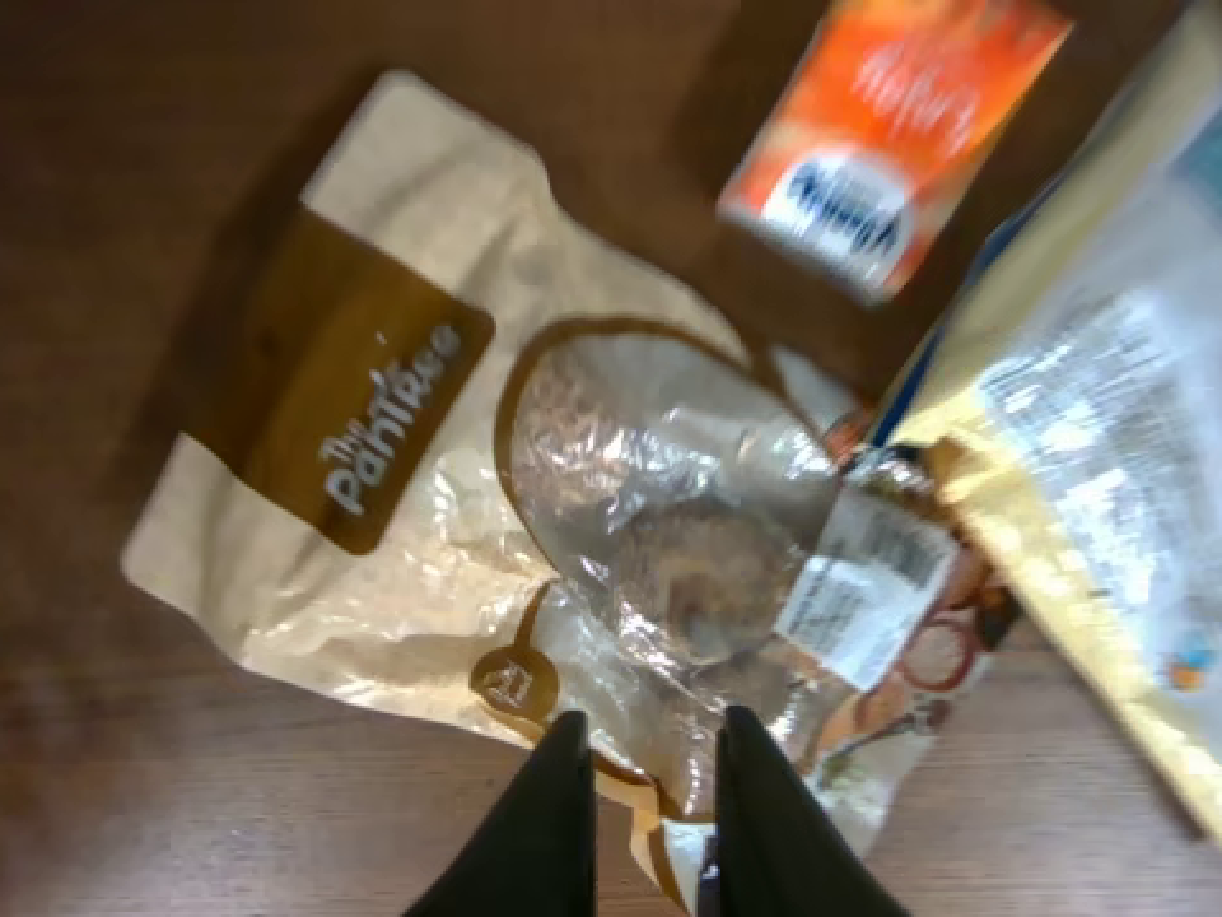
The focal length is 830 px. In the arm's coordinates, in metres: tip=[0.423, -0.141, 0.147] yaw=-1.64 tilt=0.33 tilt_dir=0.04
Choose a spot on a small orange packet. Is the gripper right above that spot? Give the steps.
Small orange packet: pixel (917, 75)
Spot straight below the gripper: (674, 525)
Gap right in the image ≈ 0.057 m
Gap up in the image ≈ 0.112 m
Image right, in the arm's axes = (cos(yaw), sin(yaw)) = (cos(-1.64), sin(-1.64)) = (-0.069, -0.998)
Image up, in the arm's axes = (-sin(yaw), cos(yaw)) = (0.998, -0.069)
Move = gap right × image right + gap up × image up = 0.057 × (-0.069, -0.998) + 0.112 × (0.998, -0.069) = (0.108, -0.065) m
Target = tip + move = (0.423, -0.141) + (0.108, -0.065) = (0.531, -0.206) m
Length of the move = √(0.108² + (-0.065)²) = 0.126 m
Lined up (within 0.02 m)? 0.126 ≥ 0.02, so no
